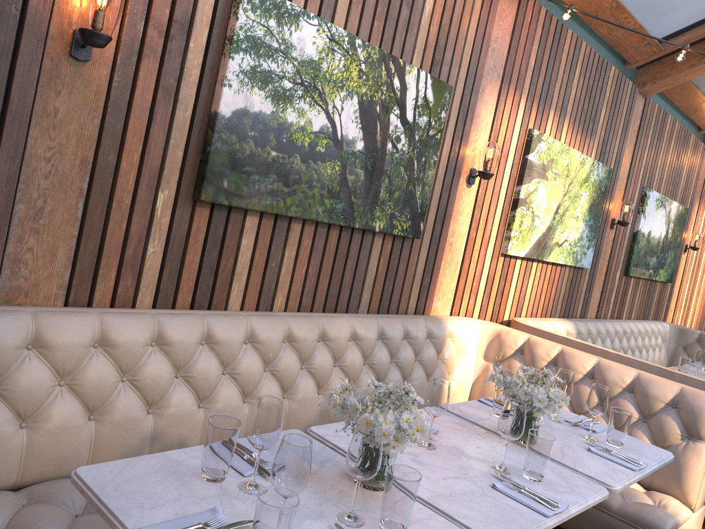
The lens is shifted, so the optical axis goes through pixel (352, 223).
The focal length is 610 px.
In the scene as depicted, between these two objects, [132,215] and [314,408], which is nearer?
[132,215]

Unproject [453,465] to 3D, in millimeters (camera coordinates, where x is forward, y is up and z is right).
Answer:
(2090, -829, 346)

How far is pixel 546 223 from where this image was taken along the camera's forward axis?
16.8 ft

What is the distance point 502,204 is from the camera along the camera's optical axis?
466 centimetres

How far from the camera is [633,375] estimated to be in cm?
364

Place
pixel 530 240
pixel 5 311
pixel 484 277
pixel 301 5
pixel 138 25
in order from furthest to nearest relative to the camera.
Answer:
pixel 530 240 > pixel 484 277 > pixel 301 5 > pixel 138 25 > pixel 5 311

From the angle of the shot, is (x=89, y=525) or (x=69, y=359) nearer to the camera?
(x=89, y=525)

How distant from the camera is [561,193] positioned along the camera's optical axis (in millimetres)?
5201

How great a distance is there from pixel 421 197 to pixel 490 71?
3.71 feet

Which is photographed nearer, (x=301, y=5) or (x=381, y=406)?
(x=381, y=406)

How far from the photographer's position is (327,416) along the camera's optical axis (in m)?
3.16

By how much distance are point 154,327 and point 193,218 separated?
526 millimetres

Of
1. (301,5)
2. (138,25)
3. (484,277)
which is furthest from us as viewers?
(484,277)

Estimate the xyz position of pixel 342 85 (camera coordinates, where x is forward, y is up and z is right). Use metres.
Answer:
(3.18, 0.72, -0.05)

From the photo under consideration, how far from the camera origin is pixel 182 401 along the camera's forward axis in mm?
2530

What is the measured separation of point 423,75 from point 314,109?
0.88 m

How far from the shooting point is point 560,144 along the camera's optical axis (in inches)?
198

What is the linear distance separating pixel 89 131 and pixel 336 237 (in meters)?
1.48

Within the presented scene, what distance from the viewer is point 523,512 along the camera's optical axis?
72.6 inches

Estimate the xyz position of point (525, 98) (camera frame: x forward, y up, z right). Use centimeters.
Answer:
(463, 95, 131)

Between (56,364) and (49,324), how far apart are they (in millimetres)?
145

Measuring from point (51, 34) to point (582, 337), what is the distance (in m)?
5.02

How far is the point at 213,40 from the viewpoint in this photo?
105 inches
